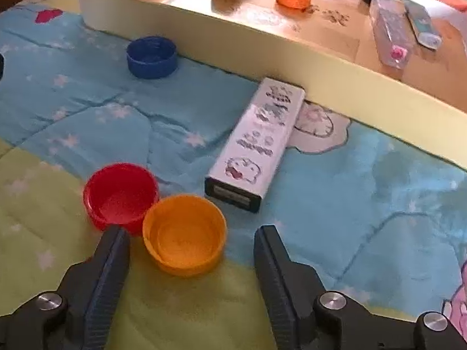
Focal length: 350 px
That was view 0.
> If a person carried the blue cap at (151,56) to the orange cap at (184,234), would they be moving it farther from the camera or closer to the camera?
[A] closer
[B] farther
A
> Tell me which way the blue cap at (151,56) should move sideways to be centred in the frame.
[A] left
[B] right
B
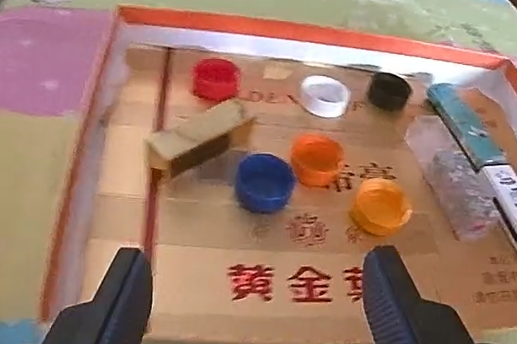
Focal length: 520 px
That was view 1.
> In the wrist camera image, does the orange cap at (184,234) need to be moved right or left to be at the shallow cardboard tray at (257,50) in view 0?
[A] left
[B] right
B
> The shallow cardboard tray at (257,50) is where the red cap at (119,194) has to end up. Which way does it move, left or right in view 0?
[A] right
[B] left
A
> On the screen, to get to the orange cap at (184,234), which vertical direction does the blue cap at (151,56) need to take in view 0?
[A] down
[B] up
A
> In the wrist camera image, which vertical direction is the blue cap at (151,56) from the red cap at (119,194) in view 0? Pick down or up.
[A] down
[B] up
B
